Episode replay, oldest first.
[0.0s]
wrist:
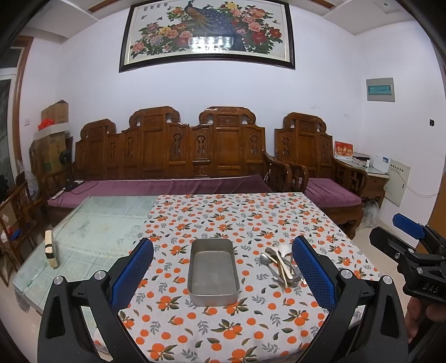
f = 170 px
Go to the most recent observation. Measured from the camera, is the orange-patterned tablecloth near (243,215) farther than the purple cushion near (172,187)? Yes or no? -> no
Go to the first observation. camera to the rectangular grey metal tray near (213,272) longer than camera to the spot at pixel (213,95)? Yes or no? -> no
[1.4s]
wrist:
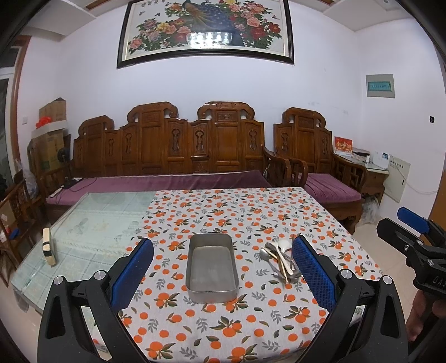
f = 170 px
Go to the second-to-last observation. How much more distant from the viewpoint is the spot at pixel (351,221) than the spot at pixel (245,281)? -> 0.75 m
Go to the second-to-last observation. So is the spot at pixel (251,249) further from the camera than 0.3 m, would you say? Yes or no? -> yes
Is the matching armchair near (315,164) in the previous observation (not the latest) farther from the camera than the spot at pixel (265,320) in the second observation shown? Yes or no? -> yes
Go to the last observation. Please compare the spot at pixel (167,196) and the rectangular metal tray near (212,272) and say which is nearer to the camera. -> the rectangular metal tray near (212,272)
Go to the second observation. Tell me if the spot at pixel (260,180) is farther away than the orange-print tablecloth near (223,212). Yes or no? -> yes
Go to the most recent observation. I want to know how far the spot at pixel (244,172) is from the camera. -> 1.51 m
